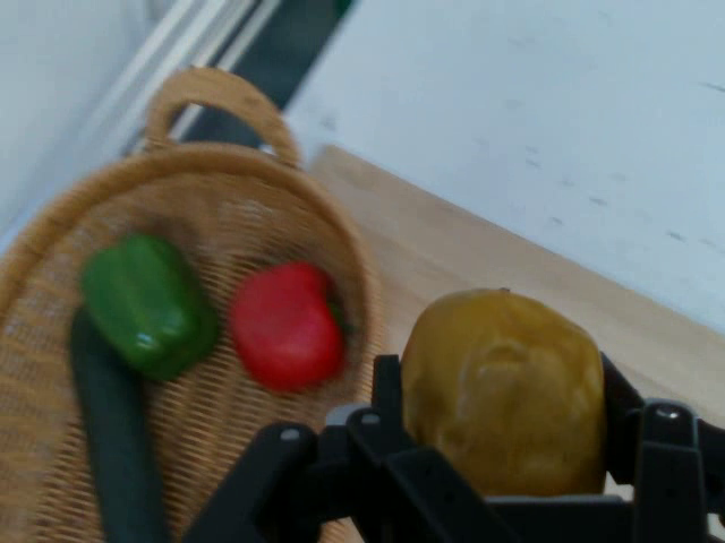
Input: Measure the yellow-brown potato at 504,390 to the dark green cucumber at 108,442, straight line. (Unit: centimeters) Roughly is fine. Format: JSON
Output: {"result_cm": 35}
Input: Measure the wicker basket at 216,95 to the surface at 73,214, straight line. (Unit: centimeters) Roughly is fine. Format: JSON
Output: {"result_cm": 15}
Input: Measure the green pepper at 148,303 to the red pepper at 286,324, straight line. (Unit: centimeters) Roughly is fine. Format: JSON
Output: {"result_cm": 10}
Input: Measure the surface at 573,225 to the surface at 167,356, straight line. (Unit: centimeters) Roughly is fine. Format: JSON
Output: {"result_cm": 28}
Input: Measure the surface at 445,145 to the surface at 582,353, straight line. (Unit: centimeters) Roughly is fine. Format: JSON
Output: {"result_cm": 38}
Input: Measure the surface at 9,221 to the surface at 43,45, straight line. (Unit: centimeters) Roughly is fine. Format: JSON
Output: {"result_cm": 16}
